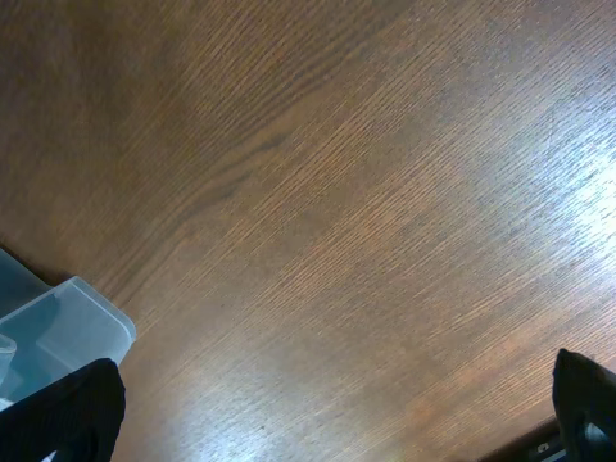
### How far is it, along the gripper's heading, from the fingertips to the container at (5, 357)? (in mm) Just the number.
131

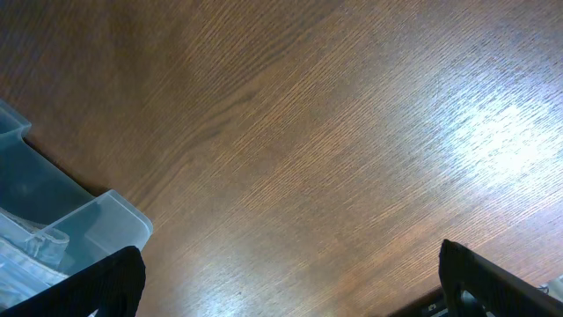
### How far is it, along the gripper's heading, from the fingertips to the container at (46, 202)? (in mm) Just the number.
176

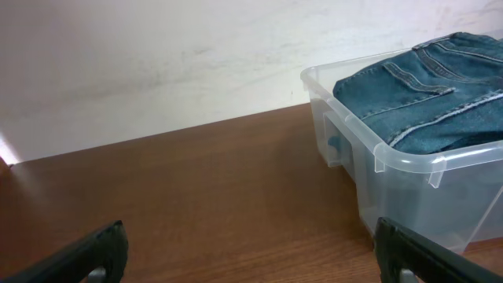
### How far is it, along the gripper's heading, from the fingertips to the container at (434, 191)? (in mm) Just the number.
90

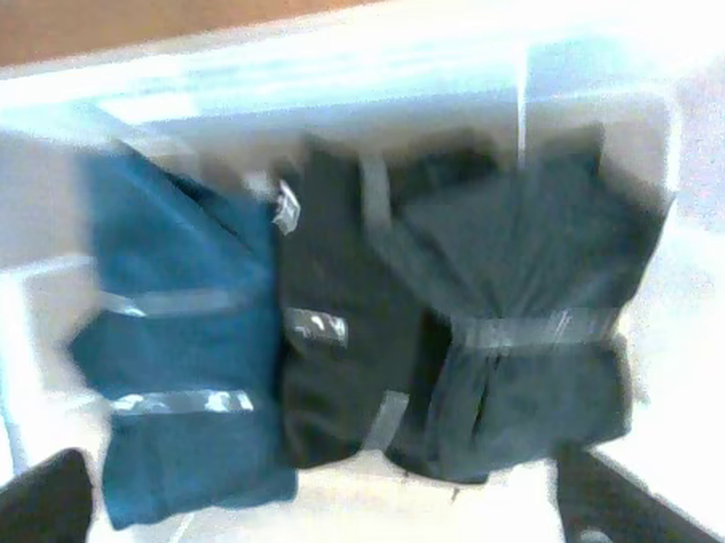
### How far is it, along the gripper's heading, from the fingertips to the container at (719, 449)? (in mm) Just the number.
155

